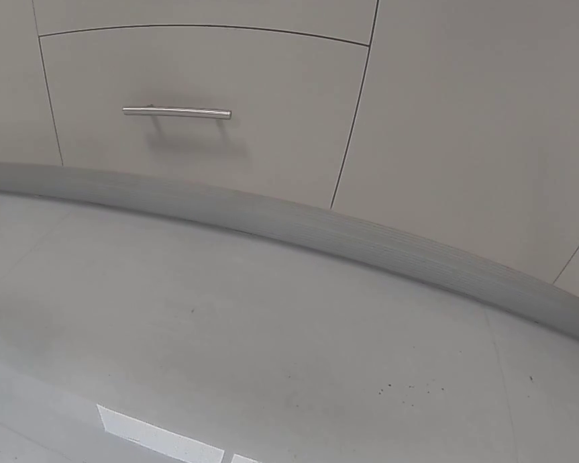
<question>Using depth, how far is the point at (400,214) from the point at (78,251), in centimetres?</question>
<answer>The distance is about 50.5cm.</answer>
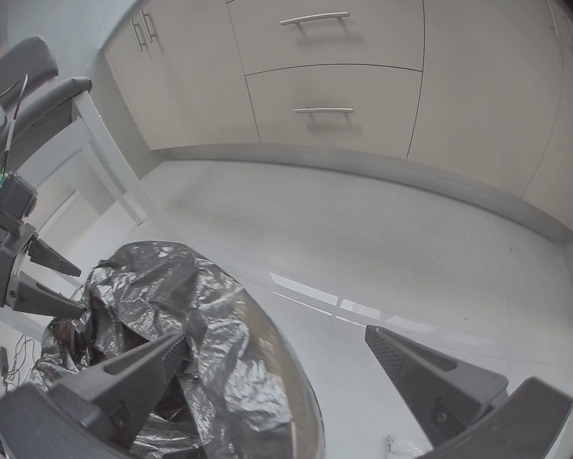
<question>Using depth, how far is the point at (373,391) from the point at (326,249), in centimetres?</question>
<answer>The distance is about 28.8cm.</answer>
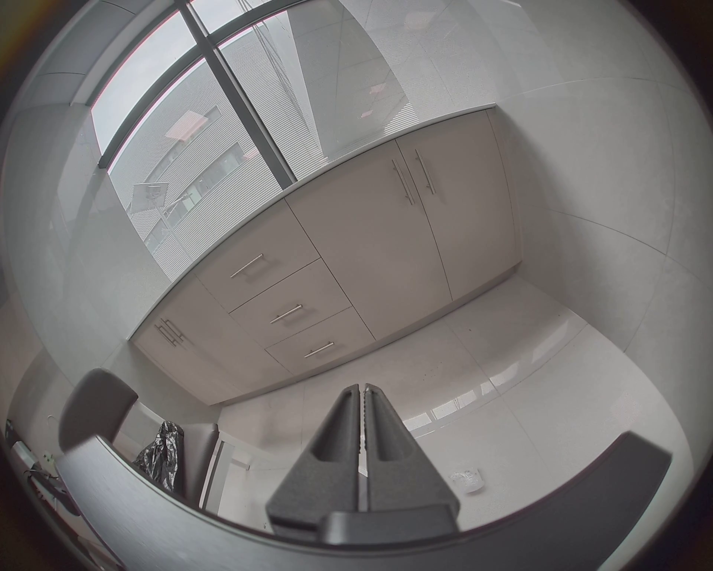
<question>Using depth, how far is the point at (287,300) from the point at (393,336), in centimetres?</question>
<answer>The distance is about 52.4cm.</answer>
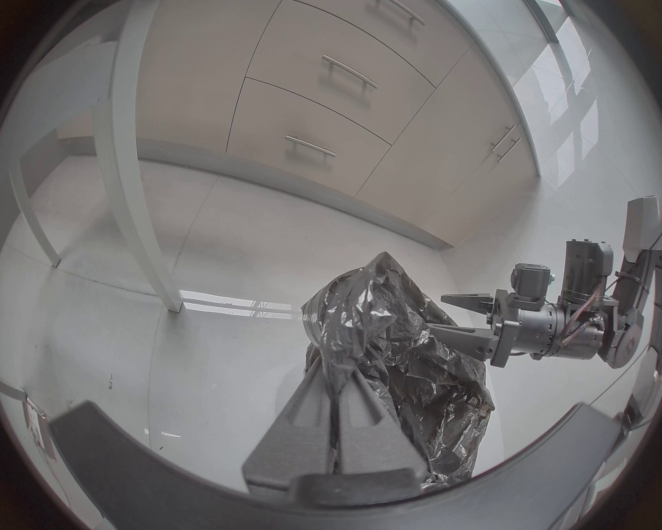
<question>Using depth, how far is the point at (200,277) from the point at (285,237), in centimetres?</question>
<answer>The distance is about 25.7cm.</answer>
